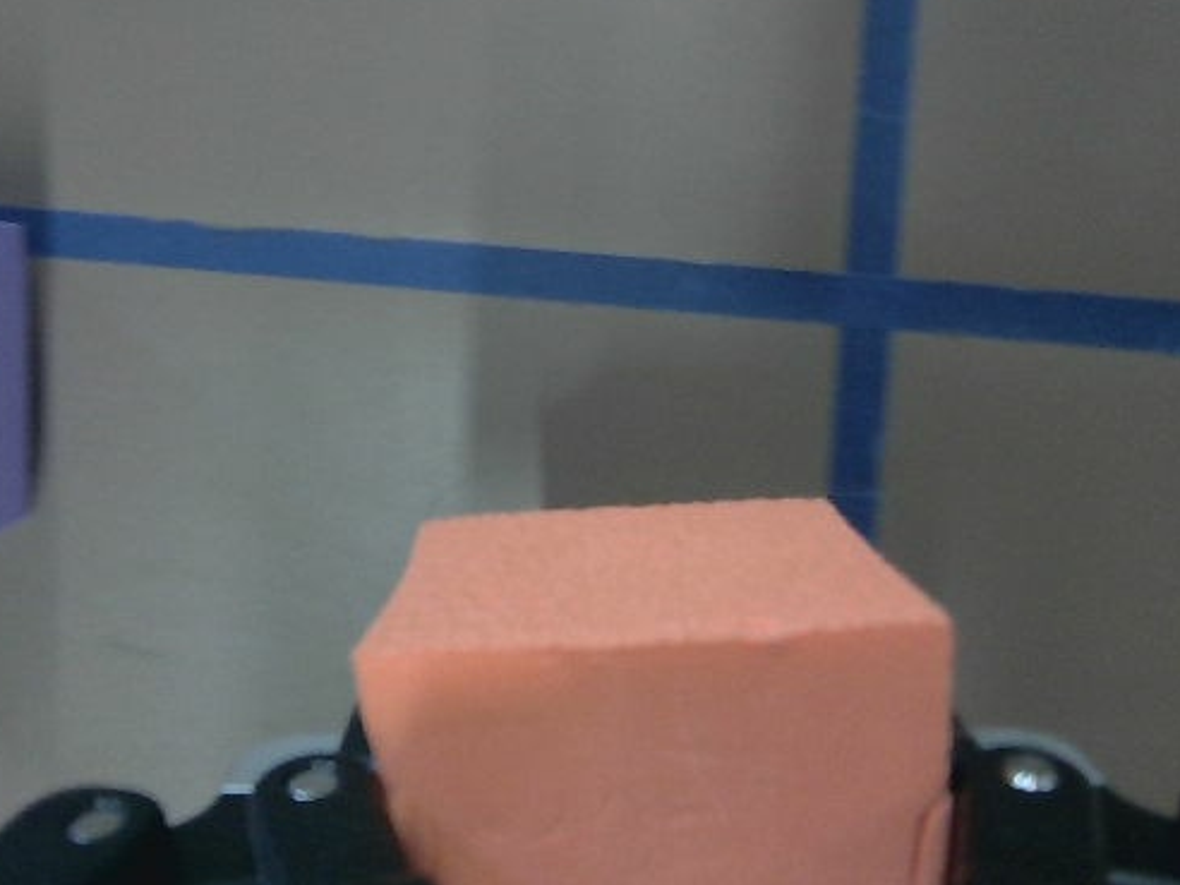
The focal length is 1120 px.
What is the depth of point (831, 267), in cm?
21.3
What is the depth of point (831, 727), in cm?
11.2
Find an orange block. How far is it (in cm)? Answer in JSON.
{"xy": [660, 727], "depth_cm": 11.1}
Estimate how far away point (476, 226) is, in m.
0.22
